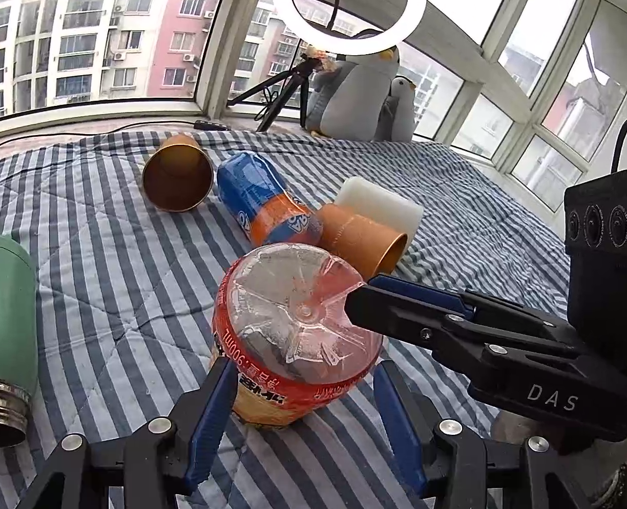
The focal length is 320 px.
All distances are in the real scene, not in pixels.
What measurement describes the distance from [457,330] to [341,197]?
253 millimetres

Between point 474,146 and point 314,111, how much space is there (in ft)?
3.564

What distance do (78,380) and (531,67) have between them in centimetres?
185.0

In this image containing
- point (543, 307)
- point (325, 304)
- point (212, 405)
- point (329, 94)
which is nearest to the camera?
point (212, 405)

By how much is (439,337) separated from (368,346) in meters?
0.036

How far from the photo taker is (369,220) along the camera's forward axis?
29.7 cm

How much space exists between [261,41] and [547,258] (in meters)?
0.761

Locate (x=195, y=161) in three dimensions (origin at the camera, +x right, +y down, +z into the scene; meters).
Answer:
(-0.117, -0.095, 0.293)

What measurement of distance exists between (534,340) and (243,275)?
5.15 inches

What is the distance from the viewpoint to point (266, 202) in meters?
0.271

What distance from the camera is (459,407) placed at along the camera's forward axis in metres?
0.238

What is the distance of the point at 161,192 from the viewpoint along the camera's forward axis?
0.963 feet

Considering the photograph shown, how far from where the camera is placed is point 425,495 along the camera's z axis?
0.058 meters

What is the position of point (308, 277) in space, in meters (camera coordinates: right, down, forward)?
(-0.003, 0.011, 0.152)

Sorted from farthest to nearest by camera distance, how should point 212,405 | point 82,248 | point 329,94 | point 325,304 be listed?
point 329,94
point 82,248
point 325,304
point 212,405

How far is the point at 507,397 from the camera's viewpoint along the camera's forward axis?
8.2 centimetres

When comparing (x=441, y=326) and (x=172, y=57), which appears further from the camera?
(x=172, y=57)

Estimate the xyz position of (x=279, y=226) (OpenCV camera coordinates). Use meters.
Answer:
(-0.027, -0.023, 0.255)

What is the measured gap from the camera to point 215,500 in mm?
132

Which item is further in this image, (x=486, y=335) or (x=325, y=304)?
(x=325, y=304)

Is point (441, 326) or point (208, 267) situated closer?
point (441, 326)

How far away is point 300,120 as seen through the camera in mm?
667

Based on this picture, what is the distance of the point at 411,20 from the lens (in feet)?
1.331
